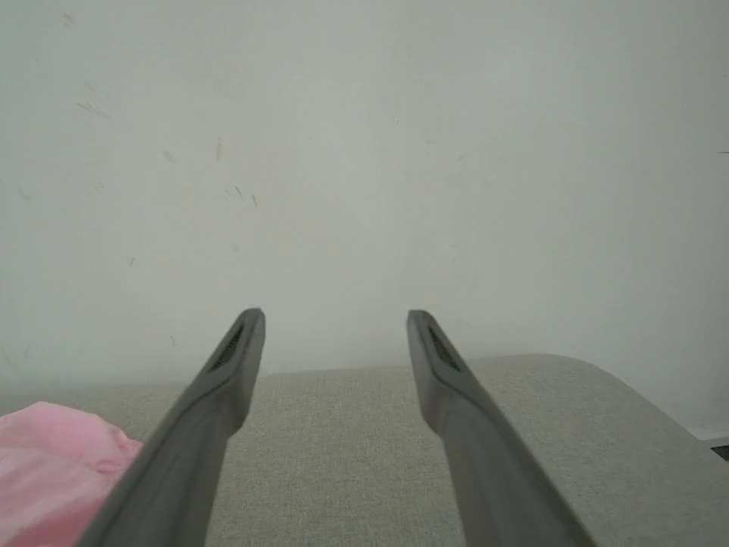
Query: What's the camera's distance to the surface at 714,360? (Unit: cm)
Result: Somewhere near 65.1 centimetres.
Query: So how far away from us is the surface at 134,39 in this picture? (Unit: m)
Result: Around 0.395 metres.
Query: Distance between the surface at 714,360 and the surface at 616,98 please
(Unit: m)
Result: About 0.491 metres.
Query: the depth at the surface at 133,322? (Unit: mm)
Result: Approximately 520 millimetres.
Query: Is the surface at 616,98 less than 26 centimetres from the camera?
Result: No
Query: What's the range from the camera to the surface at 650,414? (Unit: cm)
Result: Around 35.5 centimetres.
